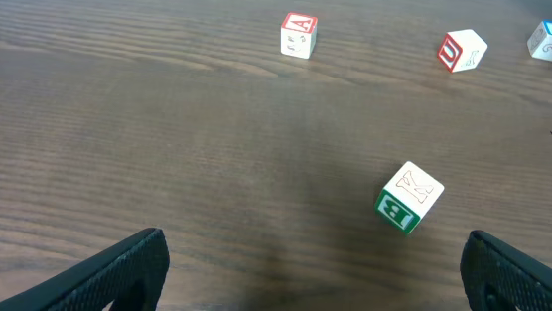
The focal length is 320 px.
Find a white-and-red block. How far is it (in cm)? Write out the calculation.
Pixel: (463, 48)
Edges: (451, 72), (472, 30)
Apparent size = √((472 - 451)² + (72 - 30)²) = 47 px
True size ≈ 4.7 cm
Depth = focal length × true size / apparent size = 320 × 4.7 / 47 = 32.0 cm
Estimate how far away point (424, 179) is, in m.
0.212
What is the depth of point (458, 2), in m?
0.425
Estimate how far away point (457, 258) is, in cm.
21.2
